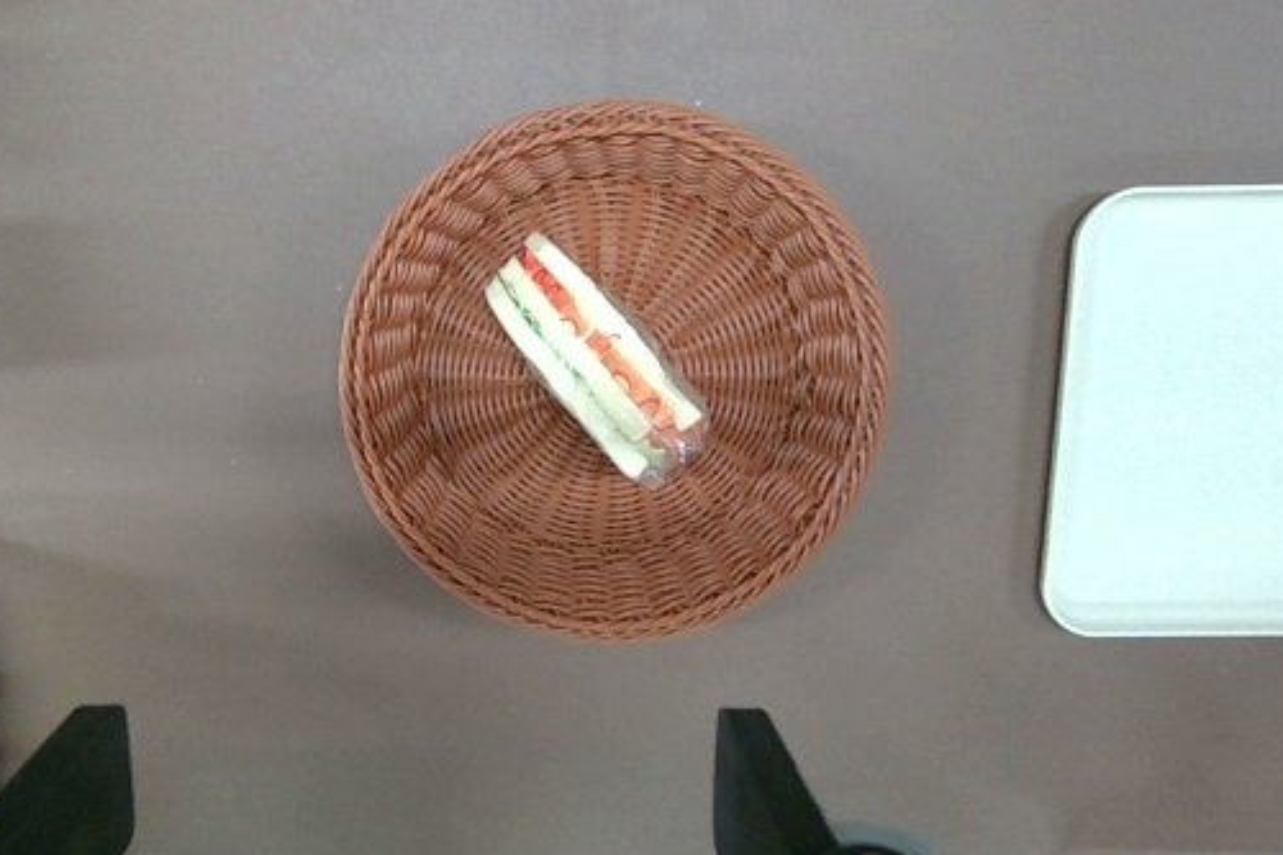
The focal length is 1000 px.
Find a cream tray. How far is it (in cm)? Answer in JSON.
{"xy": [1191, 414], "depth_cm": 57.4}
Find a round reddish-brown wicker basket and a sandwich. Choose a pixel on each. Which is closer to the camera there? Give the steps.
Round reddish-brown wicker basket: pixel (422, 507), depth ≈ 56.1 cm
Sandwich: pixel (596, 360), depth ≈ 48.1 cm
Compare the depths: 48.1 < 56.1
Closer: sandwich
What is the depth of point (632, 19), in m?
0.545
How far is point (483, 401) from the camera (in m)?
0.579
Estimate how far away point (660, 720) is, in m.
0.626
